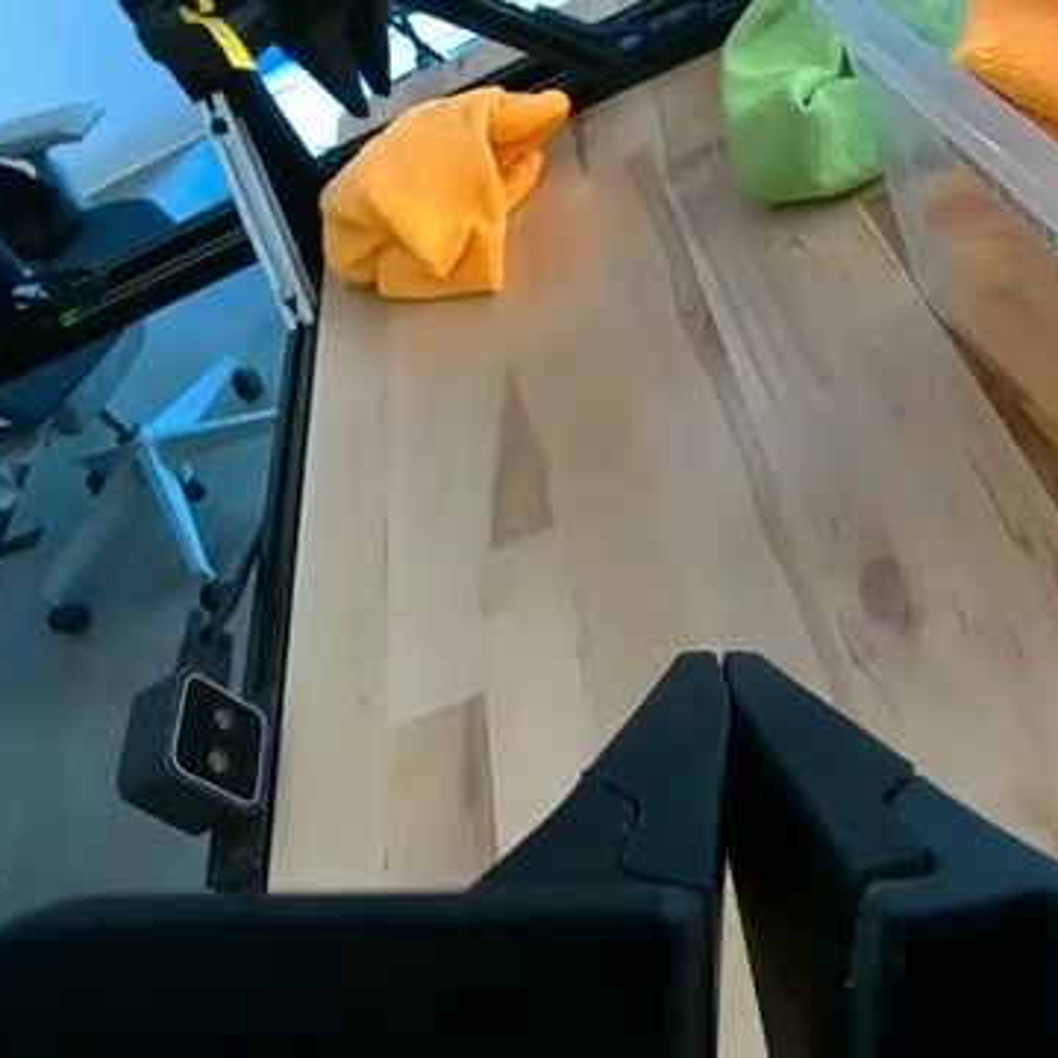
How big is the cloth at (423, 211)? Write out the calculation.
Real span ~ 12.5 cm
Edge pixels: (391, 295), (469, 92)
Span in pixels = sqrt((469 - 391)**2 + (295 - 92)**2) = 217 px
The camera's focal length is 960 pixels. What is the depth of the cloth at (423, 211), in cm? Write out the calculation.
Depth = focal length * real span / span in pixels = 960 * 12.5 / 217 = 55.3 cm
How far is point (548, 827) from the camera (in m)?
0.066
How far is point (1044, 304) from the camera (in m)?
0.292
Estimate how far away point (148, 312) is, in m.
0.711
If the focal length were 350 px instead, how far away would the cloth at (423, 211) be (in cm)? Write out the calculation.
Depth = focal length * real span / span in pixels = 350 * 12.5 / 217 = 20.2 cm
